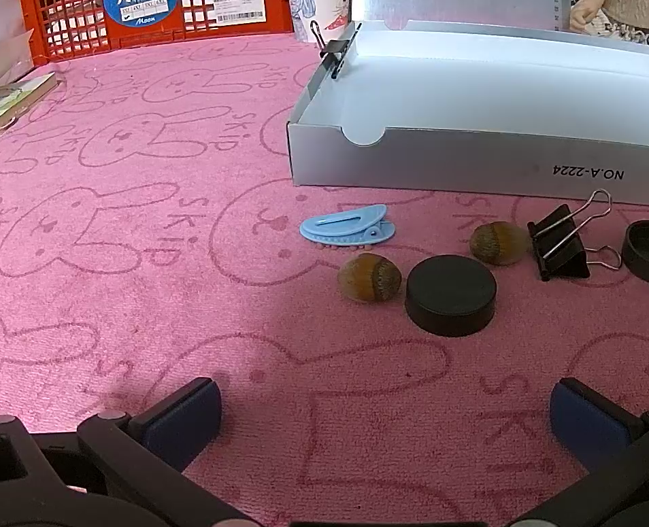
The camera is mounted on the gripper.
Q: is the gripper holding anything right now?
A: No, it's empty.
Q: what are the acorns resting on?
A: The pink cloth.
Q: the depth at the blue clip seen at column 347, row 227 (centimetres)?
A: Estimated at 21.4 cm.
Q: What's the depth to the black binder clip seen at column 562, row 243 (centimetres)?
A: Its depth is about 19.1 cm.
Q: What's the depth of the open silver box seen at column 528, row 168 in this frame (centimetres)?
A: It's about 22.5 cm away.
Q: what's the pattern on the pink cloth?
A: It has outlined rabbit faces with long ears and lettering.
